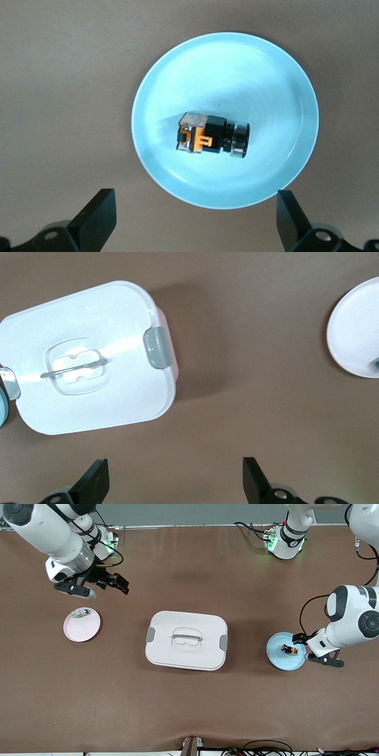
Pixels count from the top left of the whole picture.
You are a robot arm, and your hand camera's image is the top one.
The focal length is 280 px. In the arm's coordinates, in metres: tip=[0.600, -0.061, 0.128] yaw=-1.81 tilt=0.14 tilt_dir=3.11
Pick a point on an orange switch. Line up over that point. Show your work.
Orange switch: at (213, 137)
Spot straight below the gripper: (199, 146)
Error right in the picture ≈ 0.014 m
Error up in the picture ≈ 0.009 m
Picture right, in the arm's axes = (cos(yaw), sin(yaw)) = (cos(-1.81), sin(-1.81)) = (-0.237, -0.972)
Picture up, in the arm's axes = (-sin(yaw), cos(yaw)) = (0.972, -0.237)
Move = error right * picture right + error up * picture up = 0.014 * (-0.237, -0.972) + 0.009 * (0.972, -0.237) = (0.005, -0.016) m
Goal = tip + move = (0.600, -0.061) + (0.005, -0.016) = (0.605, -0.077) m
Length of the move = sqrt(0.005^2 + (-0.016)^2) = 0.017 m
Already lined up (within 0.02 m)? 0.017 < 0.02, so yes
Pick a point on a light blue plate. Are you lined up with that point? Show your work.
Light blue plate: at (268, 84)
Spot straight below the gripper: (199, 146)
Error right in the picture ≈ 0.071 m
Error up in the picture ≈ 0.051 m
Picture right, in the arm's axes = (cos(yaw), sin(yaw)) = (cos(-1.81), sin(-1.81)) = (-0.237, -0.972)
Picture up, in the arm's axes = (-sin(yaw), cos(yaw)) = (0.972, -0.237)
Move = error right * picture right + error up * picture up = 0.071 * (-0.237, -0.972) + 0.051 * (0.972, -0.237) = (0.033, -0.081) m
Goal = tip + move = (0.600, -0.061) + (0.033, -0.081) = (0.633, -0.142) m
Length of the move = sqrt(0.033^2 + (-0.081)^2) = 0.087 m
Lined up (within 0.02 m)? 0.087 >= 0.02, so no
